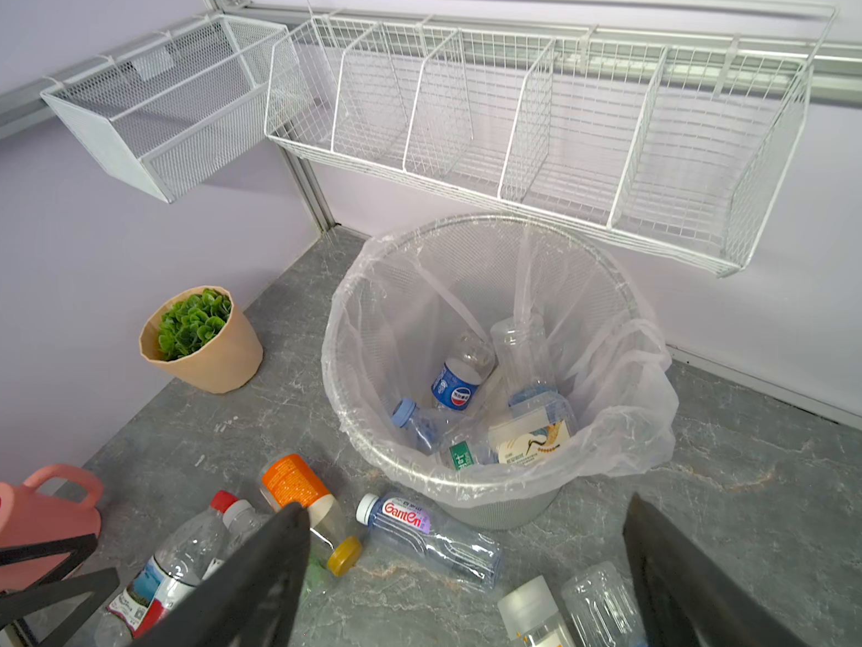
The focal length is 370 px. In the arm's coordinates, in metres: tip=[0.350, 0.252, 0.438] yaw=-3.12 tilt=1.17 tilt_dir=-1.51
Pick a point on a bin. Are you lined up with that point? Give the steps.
Bin: at (505, 221)
Going straight down, the gripper lands at: (499, 615)
Offset right in the picture ≈ 0.033 m
Offset up in the picture ≈ 0.295 m
Picture right, in the arm's axes = (cos(yaw), sin(yaw)) = (cos(-3.12), sin(-3.12)) = (-1.000, -0.022)
Picture up, in the arm's axes = (-sin(yaw), cos(yaw)) = (0.022, -1.000)
Move = offset right × picture right + offset up × picture up = 0.033 × (-1.000, -0.022) + 0.295 × (0.022, -1.000) = (-0.027, -0.296) m
Target = tip + move = (0.350, 0.252) + (-0.027, -0.296) = (0.323, -0.044) m
Distance to move = √((-0.027)² + (-0.296)²) = 0.297 m
Lined up (within 0.02 m)? 0.297 ≥ 0.02, so no
